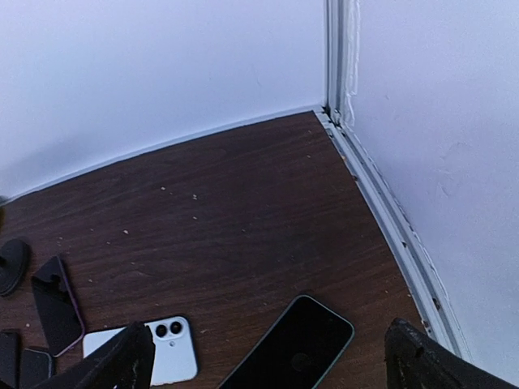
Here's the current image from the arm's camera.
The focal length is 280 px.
From the hand's current position, the purple phone seen at (58, 309) is to the left.
To aim the arm at the white phone seen at (175, 365), jog it 9.1 cm to the left and 16.8 cm down.
To face the dark phone seen at (294, 356) head-on, the hand should translate 2.8 cm to the right and 15.0 cm down.
The approach-axis offset between the TCP and the purple phone seen at (58, 309) is 12.7 cm.
